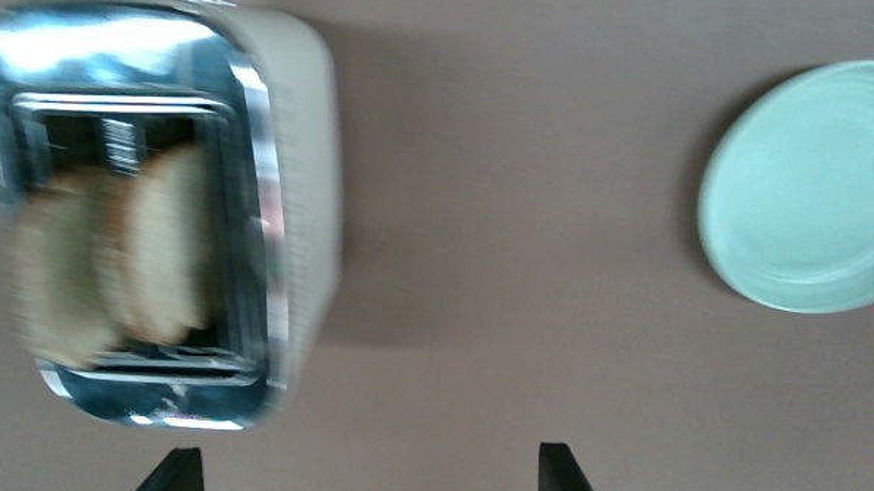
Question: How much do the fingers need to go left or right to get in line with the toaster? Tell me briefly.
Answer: 148 mm left to line up with the toaster.

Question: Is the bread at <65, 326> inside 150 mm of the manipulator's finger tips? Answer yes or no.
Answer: No

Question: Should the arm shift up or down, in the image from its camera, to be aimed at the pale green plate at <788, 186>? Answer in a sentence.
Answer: Shift up, then it points at the pale green plate.

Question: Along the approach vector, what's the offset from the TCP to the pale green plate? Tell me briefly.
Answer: 289 mm ahead.

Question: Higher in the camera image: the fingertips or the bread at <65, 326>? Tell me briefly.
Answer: In the camera image, the bread at <65, 326> appears higher than the fingertips.

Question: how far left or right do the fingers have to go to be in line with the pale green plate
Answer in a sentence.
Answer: I'd say 308 mm right.

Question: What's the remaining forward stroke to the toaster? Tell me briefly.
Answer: Around 121 mm to go.

